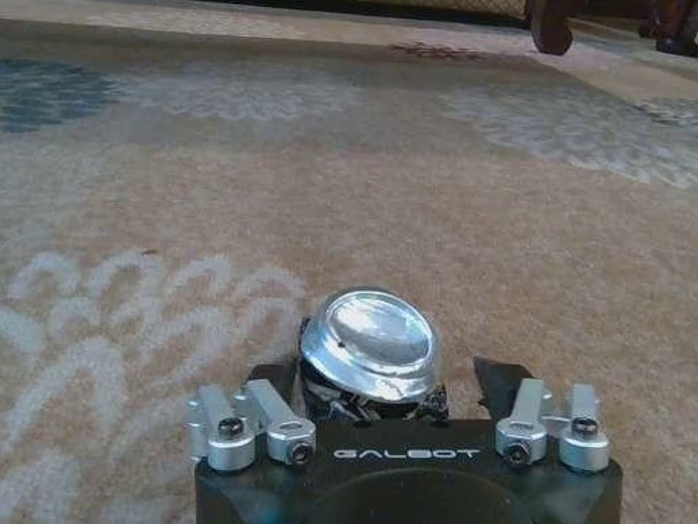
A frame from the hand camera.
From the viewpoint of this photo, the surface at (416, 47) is 1.15 m away.
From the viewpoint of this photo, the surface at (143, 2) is 1.45 m away.
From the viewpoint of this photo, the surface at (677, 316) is 0.33 m away.
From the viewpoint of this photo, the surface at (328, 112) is 0.65 m away.
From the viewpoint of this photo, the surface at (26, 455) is 0.21 m away.
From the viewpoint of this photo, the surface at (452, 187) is 0.48 m away.
